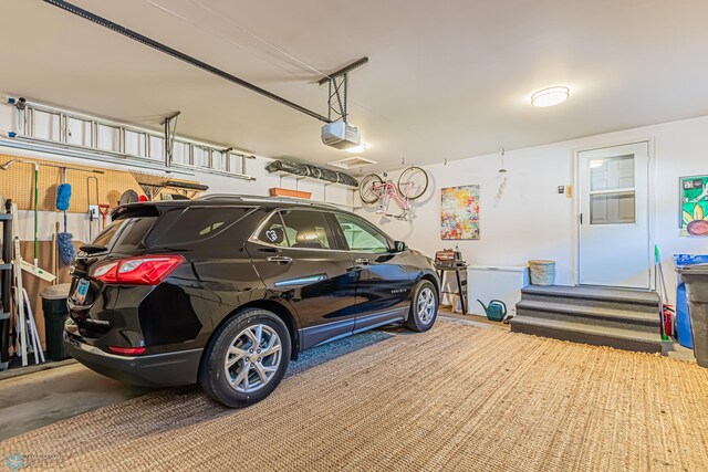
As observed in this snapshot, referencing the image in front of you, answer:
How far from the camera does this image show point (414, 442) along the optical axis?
1805mm

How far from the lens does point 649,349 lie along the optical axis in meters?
3.32

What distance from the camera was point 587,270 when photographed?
15.9 feet

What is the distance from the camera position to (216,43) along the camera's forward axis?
2502 millimetres

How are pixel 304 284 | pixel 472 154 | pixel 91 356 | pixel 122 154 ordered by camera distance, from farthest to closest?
pixel 472 154, pixel 122 154, pixel 304 284, pixel 91 356

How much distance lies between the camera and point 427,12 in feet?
7.13

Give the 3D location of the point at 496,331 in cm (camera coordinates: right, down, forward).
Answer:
(186, 124, 418)

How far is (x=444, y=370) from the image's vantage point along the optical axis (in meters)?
2.81

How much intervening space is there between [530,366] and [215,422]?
2.70 meters

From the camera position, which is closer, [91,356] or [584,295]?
[91,356]

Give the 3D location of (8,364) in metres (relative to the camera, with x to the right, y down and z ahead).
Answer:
(-3.19, 1.18, 2.94)

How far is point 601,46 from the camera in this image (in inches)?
101

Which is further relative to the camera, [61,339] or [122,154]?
[122,154]

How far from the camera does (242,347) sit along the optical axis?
222 centimetres

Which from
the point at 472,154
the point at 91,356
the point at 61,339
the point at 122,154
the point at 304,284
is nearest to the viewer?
the point at 91,356

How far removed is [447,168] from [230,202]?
5.03m

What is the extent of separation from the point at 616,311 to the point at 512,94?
9.56ft

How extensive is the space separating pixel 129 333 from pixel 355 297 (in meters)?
1.75

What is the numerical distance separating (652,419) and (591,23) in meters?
2.72

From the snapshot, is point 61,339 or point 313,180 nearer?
point 61,339

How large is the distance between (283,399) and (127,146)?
3.88 metres

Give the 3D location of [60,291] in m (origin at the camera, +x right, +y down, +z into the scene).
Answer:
(-2.88, 0.54, 3.13)

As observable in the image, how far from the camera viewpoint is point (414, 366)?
2.89 m
